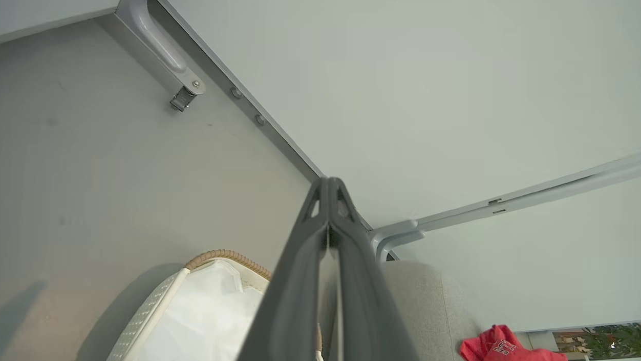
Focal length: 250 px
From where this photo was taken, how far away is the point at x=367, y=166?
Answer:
73.2 cm, roughly.
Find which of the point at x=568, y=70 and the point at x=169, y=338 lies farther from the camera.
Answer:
The point at x=568, y=70 is deeper.
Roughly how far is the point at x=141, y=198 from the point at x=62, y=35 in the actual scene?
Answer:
About 33.1 cm apart.
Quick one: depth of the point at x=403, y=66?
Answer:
That's 52.5 cm.
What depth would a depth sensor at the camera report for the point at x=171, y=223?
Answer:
It's roughly 47.1 cm from the lens.
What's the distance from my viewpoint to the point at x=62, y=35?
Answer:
About 41.6 cm from the camera.
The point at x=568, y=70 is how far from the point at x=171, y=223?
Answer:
approx 82.6 cm
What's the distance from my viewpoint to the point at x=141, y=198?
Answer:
Estimated at 44.4 cm.
